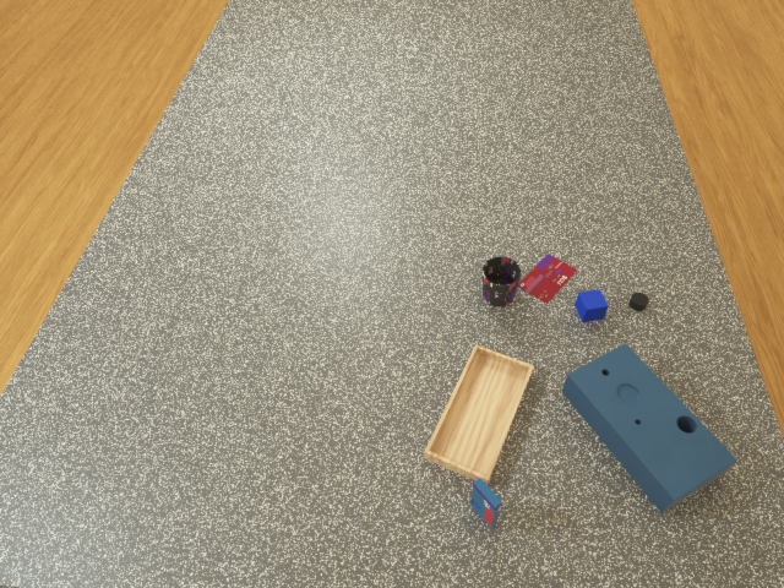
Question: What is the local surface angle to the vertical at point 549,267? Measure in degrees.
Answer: 90

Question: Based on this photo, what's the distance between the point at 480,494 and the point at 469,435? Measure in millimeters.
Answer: 114

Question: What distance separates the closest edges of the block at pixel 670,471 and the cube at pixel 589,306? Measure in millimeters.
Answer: 71

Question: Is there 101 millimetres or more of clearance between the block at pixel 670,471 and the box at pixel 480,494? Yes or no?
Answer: yes

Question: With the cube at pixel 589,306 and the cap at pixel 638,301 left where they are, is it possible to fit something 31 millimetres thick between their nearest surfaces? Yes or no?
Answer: yes

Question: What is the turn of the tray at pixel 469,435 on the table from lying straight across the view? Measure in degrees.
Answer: 63

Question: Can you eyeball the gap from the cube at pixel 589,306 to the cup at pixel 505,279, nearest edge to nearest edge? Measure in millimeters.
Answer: 85

